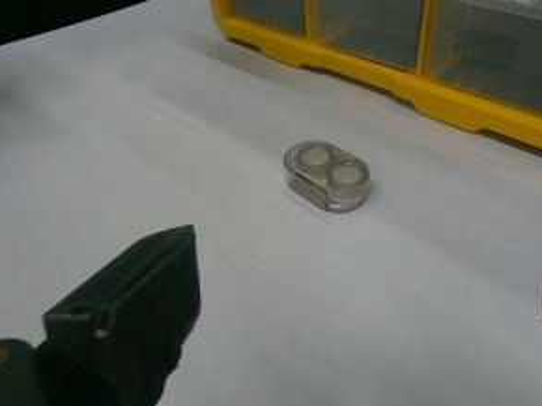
Q1. From end to end, how long is the case at pixel x=328, y=173 in mm? Just the number.
A1. 65

